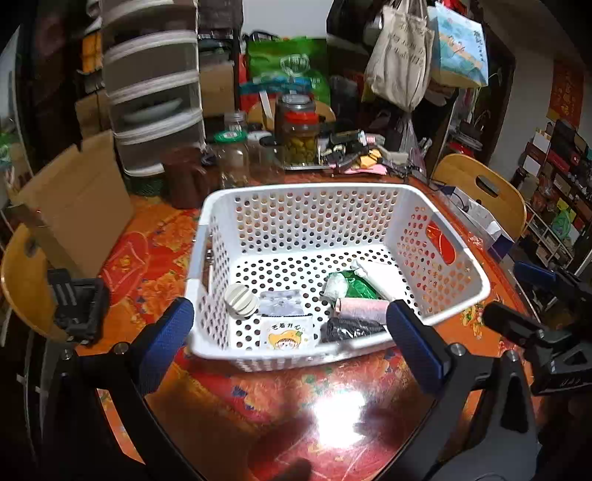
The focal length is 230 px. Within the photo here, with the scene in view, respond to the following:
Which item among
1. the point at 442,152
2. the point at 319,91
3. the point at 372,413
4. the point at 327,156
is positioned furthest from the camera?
the point at 442,152

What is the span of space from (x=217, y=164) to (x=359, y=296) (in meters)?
0.34

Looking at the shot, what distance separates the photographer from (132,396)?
42 millimetres

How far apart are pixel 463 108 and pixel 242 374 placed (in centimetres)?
255.5

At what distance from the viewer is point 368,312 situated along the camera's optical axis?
255 millimetres

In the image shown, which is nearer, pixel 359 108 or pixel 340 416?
pixel 340 416

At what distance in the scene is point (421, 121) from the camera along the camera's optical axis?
841 millimetres

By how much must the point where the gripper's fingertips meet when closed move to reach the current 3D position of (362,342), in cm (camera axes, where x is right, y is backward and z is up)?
(5.3, -1.6, -4.6)

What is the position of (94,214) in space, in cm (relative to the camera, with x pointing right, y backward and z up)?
(-35.0, -29.5, 3.3)

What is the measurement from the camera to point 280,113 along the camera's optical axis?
54.0 centimetres

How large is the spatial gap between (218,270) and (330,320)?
150 millimetres

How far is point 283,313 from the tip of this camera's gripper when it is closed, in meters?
0.17

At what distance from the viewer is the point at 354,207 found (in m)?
0.33

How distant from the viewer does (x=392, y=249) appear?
37.2cm

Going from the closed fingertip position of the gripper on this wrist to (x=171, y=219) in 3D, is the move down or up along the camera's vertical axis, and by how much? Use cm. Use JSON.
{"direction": "up", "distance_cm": 6.2}

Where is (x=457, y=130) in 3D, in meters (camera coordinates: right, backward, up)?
(1.628, -1.591, 0.992)

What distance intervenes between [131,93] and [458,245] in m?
0.62

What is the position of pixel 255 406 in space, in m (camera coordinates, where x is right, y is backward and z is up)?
(-0.040, -0.203, -0.198)

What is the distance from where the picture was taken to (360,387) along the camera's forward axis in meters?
0.22

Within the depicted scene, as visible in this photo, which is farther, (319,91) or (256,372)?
(319,91)

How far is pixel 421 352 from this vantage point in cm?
7.0

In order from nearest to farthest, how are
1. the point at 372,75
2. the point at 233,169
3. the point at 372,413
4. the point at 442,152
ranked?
the point at 372,413, the point at 233,169, the point at 372,75, the point at 442,152

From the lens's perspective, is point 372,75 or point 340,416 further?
point 372,75

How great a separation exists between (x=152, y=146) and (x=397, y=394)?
631mm

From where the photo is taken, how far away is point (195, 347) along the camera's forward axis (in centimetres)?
13.7

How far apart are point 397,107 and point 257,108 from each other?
2.001ft

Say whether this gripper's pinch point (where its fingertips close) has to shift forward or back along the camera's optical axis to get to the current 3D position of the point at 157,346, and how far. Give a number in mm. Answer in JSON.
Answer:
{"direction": "back", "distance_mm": 60}
